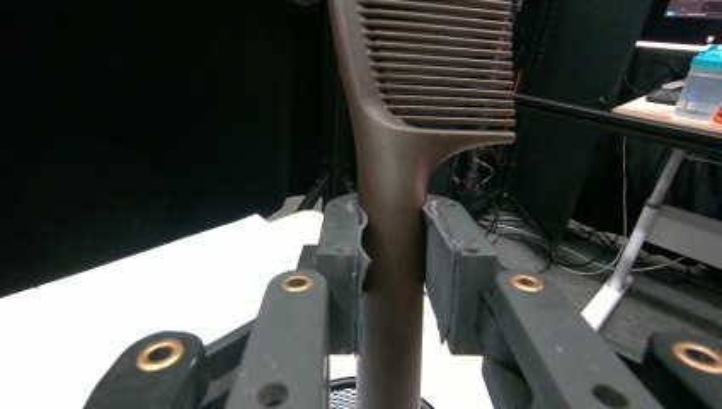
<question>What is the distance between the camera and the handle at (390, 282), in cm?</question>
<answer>9.6 cm.</answer>
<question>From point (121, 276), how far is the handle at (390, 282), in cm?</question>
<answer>39.6 cm.</answer>
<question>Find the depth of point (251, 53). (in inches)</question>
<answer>34.8 in.</answer>
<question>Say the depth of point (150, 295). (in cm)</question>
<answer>36.7 cm.</answer>
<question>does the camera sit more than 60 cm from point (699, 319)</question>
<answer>Yes.</answer>
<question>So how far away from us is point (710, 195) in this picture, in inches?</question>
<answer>50.0 in.</answer>
